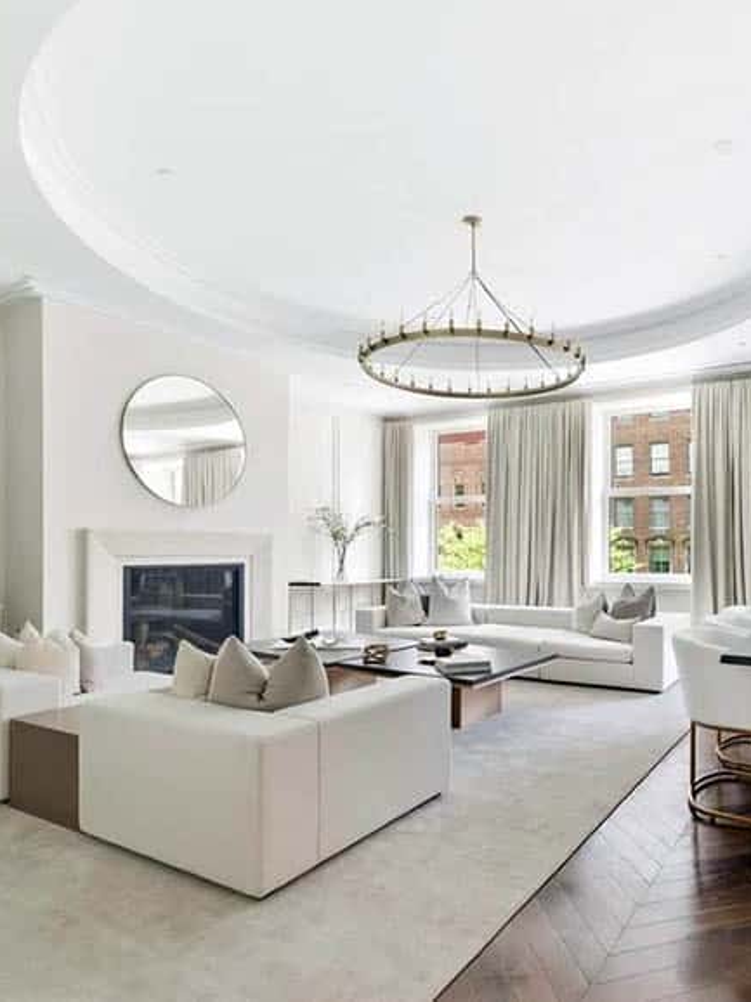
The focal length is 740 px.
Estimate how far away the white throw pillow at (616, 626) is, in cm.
588.7
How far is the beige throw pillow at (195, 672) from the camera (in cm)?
281.8
